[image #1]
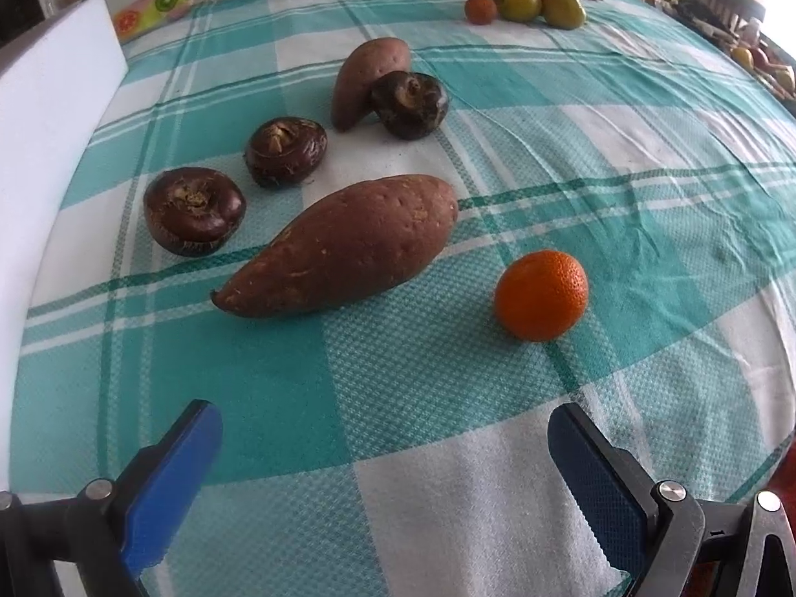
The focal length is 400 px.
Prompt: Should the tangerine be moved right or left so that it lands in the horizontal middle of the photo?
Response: left

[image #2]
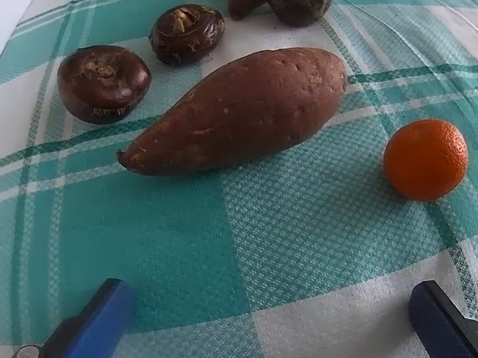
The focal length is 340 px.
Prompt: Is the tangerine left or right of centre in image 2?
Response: right

